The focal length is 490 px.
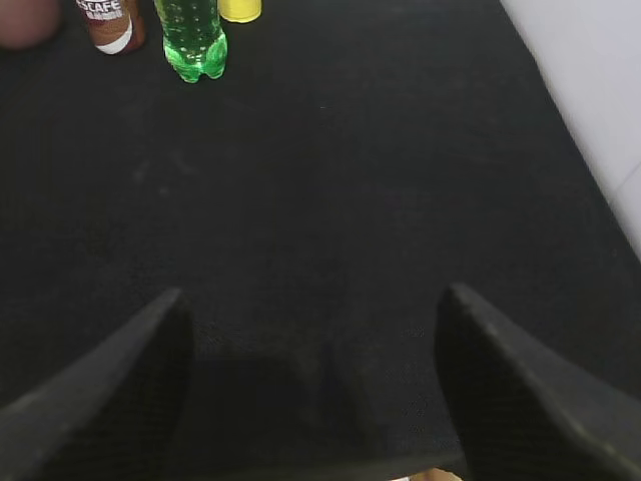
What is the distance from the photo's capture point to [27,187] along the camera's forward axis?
0.379 meters

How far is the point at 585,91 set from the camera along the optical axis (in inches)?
17.15

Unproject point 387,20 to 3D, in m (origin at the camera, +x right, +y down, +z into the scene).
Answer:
(0.067, -0.212, 0.518)

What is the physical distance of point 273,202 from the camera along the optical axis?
37.4 cm

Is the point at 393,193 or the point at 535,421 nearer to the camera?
the point at 535,421

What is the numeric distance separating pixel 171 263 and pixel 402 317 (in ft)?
0.529

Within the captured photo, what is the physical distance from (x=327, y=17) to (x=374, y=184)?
23.4 cm

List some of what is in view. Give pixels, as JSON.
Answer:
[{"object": "sprite", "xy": [192, 34]}]

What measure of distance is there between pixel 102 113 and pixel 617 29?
43.6 centimetres

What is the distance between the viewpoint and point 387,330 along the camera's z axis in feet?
1.029

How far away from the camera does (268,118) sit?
0.428 metres

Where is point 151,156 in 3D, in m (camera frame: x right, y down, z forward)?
(-0.139, -0.053, 0.400)

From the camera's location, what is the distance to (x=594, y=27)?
42.5cm

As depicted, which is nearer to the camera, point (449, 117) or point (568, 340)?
point (568, 340)

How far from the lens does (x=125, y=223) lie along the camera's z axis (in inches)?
14.20

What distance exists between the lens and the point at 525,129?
1.383 ft

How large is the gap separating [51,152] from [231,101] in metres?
0.152

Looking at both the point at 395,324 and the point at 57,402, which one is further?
the point at 395,324
